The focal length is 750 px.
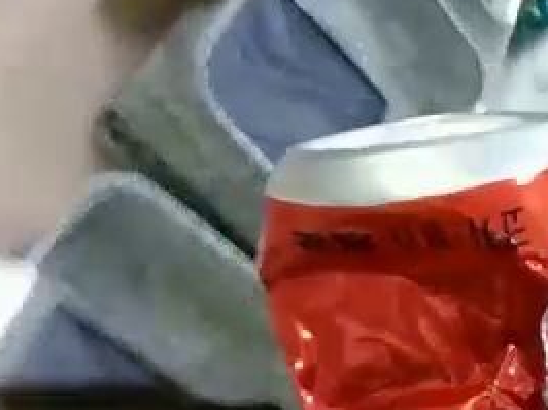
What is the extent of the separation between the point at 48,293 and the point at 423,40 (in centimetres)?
37.7

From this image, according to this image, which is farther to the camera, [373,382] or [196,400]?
[196,400]

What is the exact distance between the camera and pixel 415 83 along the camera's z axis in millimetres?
641

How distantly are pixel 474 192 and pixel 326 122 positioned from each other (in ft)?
1.656

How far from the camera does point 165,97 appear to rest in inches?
17.26

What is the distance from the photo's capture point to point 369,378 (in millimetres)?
108

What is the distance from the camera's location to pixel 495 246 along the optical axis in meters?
0.098

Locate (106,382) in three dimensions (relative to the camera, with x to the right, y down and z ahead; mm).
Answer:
(-99, 101, 421)

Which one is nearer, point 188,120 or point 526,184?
point 526,184

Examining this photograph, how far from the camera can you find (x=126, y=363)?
0.437m

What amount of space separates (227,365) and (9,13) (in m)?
0.310

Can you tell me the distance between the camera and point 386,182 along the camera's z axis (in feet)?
0.330

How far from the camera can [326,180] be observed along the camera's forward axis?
10.6cm

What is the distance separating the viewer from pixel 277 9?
1.962 feet

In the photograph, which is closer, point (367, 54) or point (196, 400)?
point (196, 400)

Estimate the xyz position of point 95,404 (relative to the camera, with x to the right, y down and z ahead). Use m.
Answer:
(-0.101, 0.109, 0.399)

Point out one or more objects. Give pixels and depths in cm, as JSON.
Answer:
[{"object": "red can", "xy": [421, 365], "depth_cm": 10.5}]

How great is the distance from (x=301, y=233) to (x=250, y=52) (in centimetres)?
47.7
